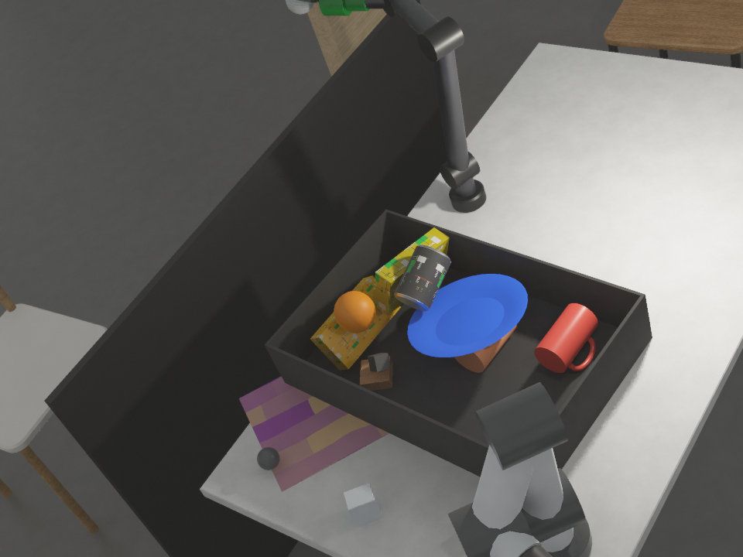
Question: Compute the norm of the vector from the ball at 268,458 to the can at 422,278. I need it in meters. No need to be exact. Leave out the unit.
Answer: 0.4

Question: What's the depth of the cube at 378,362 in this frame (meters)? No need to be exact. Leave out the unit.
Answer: 2.1

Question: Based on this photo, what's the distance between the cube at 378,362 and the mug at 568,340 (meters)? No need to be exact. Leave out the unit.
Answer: 0.4

